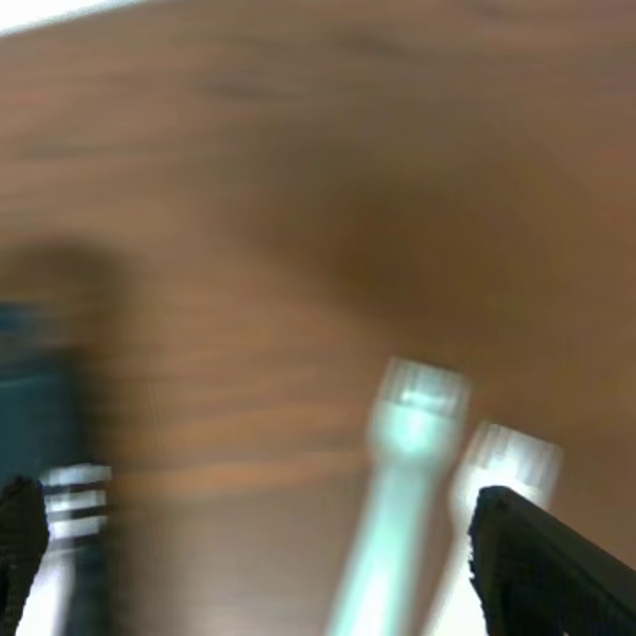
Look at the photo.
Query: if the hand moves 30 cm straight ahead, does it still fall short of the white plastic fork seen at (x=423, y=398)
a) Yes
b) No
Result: b) No
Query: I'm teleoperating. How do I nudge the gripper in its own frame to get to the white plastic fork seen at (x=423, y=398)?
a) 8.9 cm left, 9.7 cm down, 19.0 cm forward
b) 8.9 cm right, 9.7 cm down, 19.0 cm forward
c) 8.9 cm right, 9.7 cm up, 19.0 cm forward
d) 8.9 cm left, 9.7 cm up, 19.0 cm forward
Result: b) 8.9 cm right, 9.7 cm down, 19.0 cm forward
